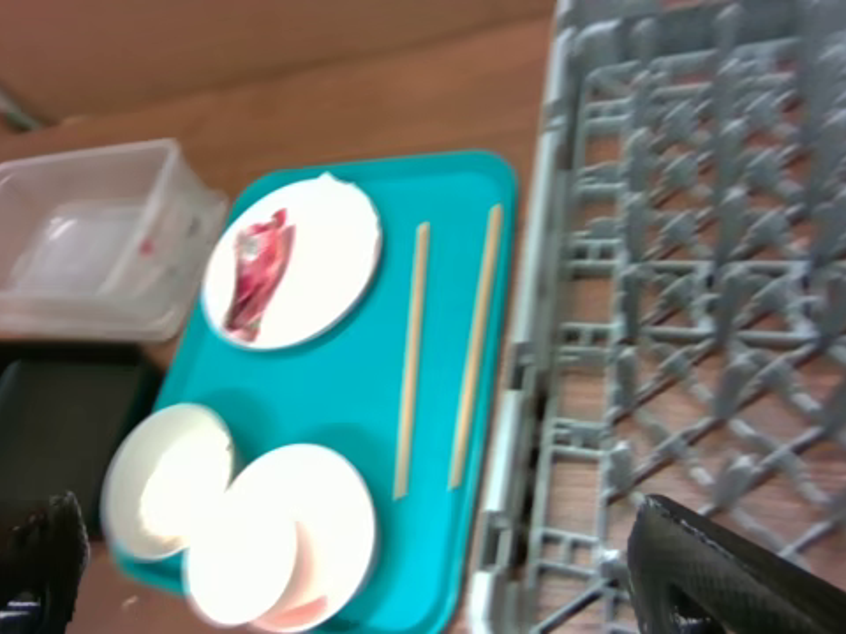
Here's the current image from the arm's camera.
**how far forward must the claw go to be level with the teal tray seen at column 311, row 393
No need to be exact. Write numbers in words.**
Thirty-four centimetres

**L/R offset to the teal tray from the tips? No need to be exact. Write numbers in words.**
Four centimetres left

